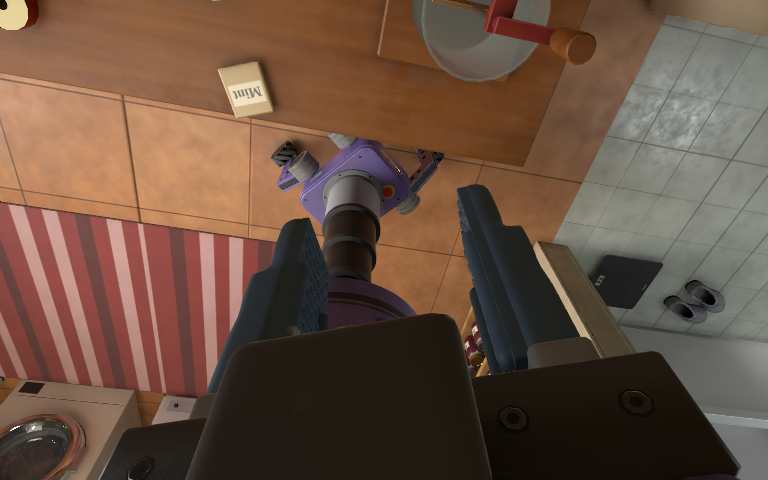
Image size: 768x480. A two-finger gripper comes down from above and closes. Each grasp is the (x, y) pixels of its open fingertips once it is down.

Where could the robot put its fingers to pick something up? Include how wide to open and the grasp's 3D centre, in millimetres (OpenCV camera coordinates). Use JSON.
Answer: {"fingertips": [[222, 93], [274, 83]], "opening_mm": 90, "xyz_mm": [-227, -253, 716]}

